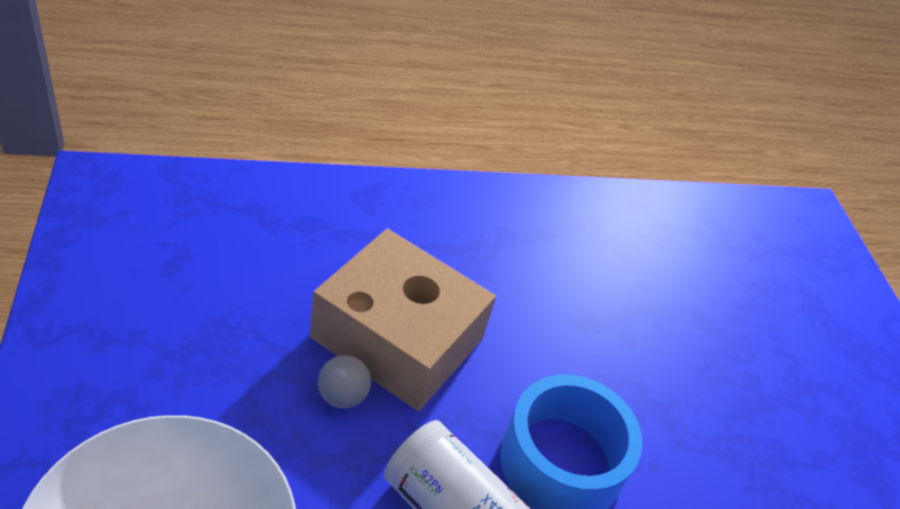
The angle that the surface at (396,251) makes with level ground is 0°.
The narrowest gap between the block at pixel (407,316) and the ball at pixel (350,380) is 0.8 cm.
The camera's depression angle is 46°.
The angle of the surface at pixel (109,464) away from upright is 36°.
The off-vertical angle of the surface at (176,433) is 16°.
